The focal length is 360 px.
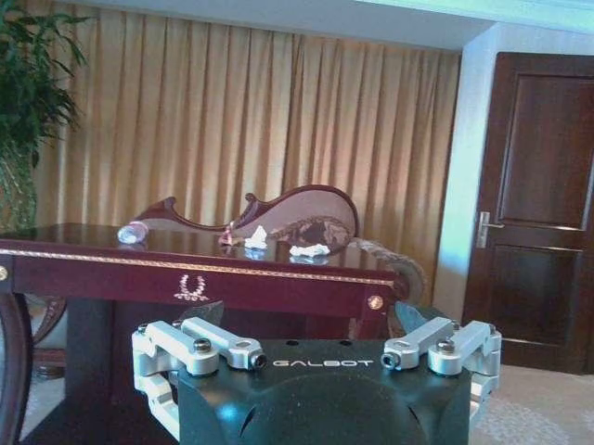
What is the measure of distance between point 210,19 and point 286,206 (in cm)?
167.8

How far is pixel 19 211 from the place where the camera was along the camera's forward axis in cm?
240.7

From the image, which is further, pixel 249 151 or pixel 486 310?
pixel 249 151

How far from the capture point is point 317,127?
319.1 cm

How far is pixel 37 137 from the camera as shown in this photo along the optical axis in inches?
91.51

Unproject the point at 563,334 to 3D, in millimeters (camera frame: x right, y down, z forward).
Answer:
(1772, 725, 2356)

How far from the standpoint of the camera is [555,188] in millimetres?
2313

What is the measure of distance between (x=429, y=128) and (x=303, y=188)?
1.44 meters

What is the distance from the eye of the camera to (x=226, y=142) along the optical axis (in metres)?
3.11

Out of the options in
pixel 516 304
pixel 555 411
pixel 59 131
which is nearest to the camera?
pixel 555 411

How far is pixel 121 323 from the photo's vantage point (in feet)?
4.83

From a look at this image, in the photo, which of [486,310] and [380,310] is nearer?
[380,310]

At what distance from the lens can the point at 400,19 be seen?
252.1 centimetres

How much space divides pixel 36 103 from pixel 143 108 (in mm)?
841

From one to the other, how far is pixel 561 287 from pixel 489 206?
2.309 ft

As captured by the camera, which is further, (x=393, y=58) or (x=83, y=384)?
(x=393, y=58)

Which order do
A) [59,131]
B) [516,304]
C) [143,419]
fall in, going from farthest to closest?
[59,131] > [516,304] > [143,419]

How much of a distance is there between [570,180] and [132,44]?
339.6 centimetres

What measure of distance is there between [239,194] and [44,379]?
188.5 cm

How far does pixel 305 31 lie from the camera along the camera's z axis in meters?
2.96

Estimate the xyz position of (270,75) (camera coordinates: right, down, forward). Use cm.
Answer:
(-19.2, -126.7, 309.1)

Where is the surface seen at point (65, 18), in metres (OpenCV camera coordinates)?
(-1.507, -1.365, 2.387)

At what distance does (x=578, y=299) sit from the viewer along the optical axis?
7.653ft
